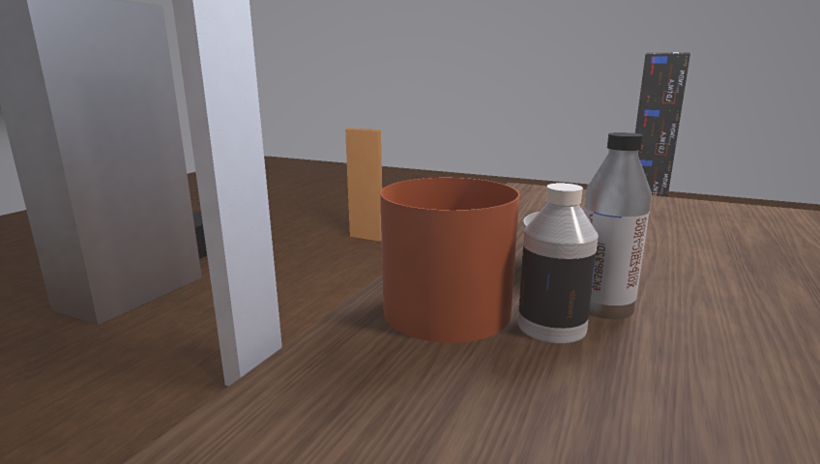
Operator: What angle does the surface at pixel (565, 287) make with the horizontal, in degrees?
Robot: 90 deg
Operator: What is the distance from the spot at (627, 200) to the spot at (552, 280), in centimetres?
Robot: 10.5 centimeters
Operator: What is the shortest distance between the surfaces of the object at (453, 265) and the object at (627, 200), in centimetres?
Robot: 7.0 centimeters
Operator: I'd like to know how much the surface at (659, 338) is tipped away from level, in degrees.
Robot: 0 deg
